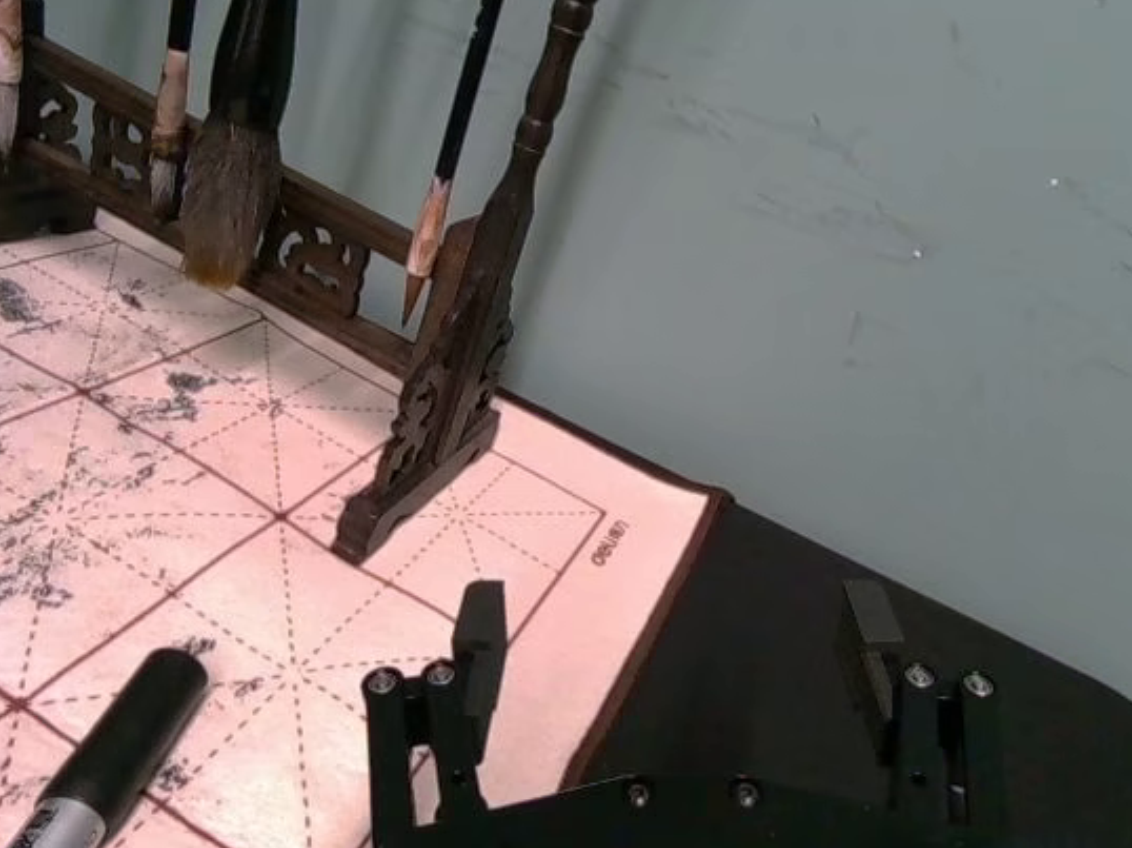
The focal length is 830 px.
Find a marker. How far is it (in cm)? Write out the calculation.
Pixel: (85, 802)
Edge pixels: (84, 740), (144, 786)
Apparent span = sqrt((144 - 84)**2 + (786 - 740)**2) = 76 px
Actual span ~ 1.9 cm
Distance = focal length * actual span / apparent span = 830 * 1.9 / 76 = 20.8 cm
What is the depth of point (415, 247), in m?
0.29
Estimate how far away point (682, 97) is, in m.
0.37
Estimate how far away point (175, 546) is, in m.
0.28
